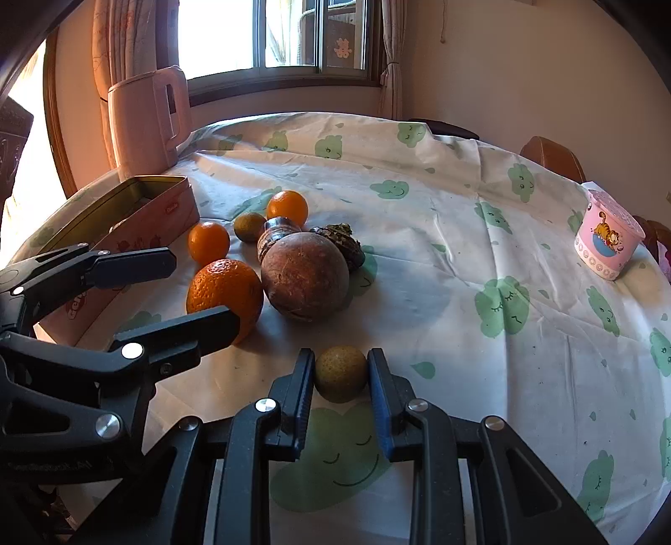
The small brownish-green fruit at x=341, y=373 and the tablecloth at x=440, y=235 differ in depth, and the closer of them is the small brownish-green fruit.
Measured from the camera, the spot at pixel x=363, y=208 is 24 centimeters away.
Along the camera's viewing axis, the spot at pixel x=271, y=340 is 14 centimeters out.
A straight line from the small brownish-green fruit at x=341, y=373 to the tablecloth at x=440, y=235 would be 17 centimeters long.
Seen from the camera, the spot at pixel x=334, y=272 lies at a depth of 13 centimeters.
